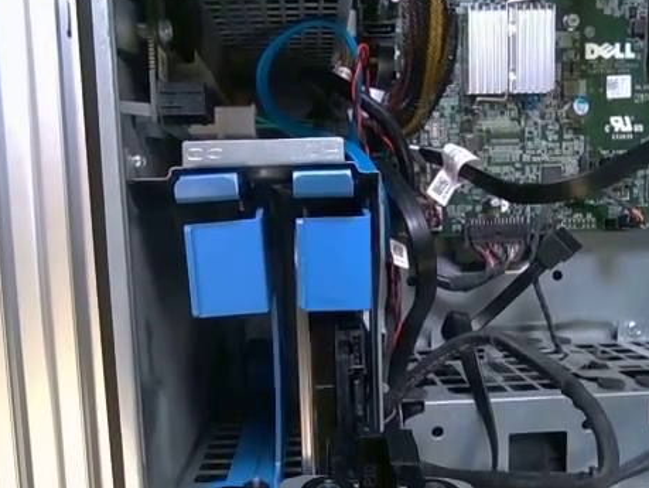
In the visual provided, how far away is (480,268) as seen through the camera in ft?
0.958

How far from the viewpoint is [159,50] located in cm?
17.0

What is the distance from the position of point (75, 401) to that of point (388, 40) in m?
0.255

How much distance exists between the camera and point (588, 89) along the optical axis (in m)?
0.292

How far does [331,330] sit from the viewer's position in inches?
6.35

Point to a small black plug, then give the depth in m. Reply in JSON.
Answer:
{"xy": [373, 449], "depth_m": 0.154}

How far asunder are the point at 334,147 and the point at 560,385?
145 mm

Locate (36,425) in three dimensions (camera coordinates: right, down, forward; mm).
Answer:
(-164, 103, 309)

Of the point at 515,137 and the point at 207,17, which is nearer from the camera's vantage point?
the point at 207,17

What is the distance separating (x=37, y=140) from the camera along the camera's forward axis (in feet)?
1.001

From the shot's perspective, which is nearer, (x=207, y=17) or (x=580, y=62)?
(x=207, y=17)

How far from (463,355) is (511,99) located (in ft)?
0.470

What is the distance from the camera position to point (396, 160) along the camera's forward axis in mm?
217

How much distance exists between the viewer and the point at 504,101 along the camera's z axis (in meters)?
0.291

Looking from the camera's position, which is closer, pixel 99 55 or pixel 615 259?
pixel 99 55

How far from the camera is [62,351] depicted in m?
0.308

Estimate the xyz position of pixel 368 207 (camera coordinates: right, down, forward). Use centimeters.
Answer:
(1.2, -1.0, 15.9)

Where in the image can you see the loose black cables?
(536, 361)

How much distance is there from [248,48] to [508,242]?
0.159m
